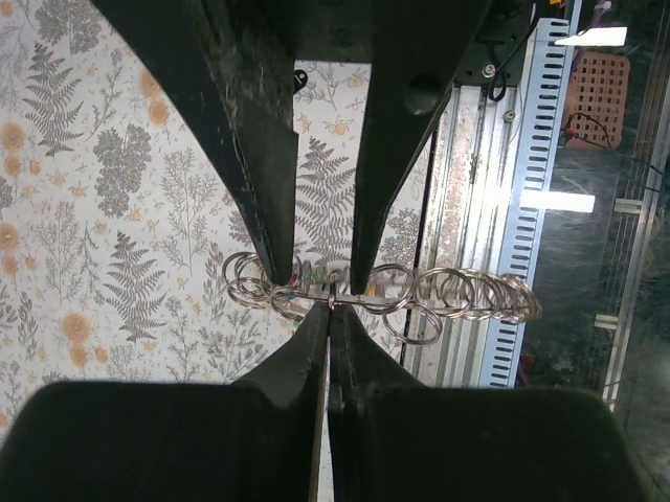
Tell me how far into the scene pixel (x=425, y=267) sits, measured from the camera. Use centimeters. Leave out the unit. 48.2
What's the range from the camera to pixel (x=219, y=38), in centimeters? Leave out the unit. 8.2
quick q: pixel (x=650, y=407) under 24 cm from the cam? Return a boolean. False
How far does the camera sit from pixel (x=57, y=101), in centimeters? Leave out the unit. 55.9
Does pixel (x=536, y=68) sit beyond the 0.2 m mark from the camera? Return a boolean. True
